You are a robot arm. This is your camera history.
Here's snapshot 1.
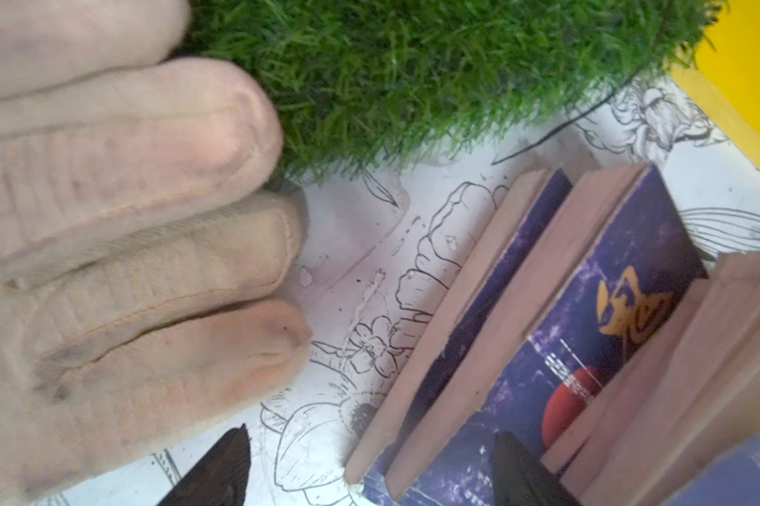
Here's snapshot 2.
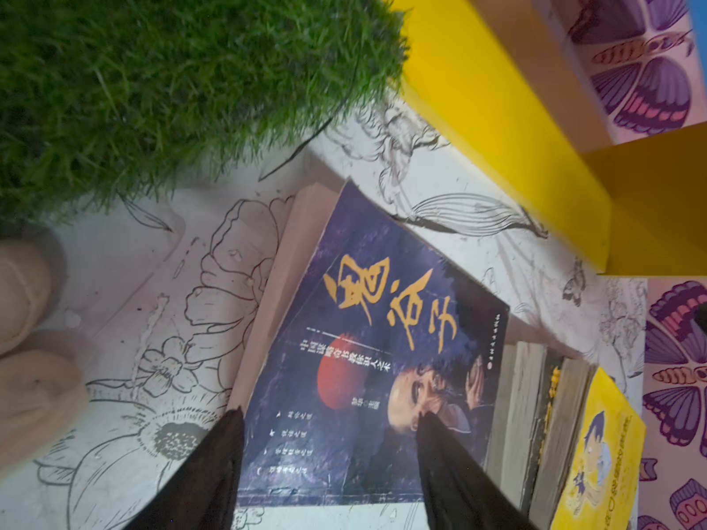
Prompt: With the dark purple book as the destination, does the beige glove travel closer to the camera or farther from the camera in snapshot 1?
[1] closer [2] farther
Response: 2

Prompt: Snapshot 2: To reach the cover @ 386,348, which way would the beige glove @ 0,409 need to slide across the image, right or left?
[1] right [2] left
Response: 1

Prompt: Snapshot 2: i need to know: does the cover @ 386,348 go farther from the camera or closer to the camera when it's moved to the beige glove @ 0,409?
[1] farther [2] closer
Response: 2

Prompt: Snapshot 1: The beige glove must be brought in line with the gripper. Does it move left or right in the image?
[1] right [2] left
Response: 1

